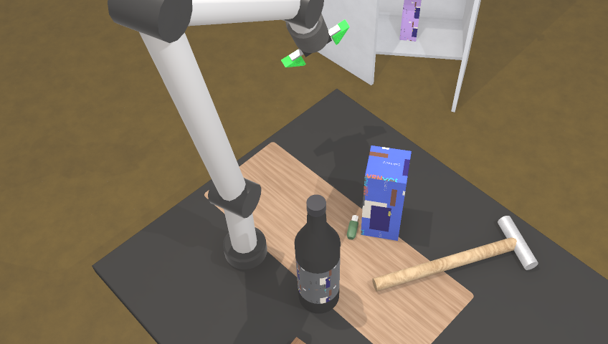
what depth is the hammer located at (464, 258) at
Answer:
around 1.3m
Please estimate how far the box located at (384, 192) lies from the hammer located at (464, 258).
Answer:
around 0.2m
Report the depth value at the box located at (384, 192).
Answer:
around 1.2m
